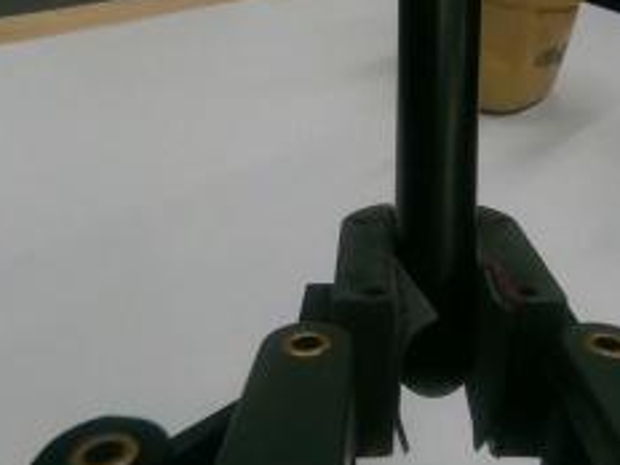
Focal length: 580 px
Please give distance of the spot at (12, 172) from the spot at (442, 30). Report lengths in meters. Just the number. 0.222
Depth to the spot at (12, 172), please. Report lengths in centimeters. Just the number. 24.7
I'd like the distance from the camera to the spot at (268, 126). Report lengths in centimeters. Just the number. 29.2
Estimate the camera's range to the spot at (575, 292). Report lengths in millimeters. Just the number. 210
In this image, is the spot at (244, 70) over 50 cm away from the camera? no
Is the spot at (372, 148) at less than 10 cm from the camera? no
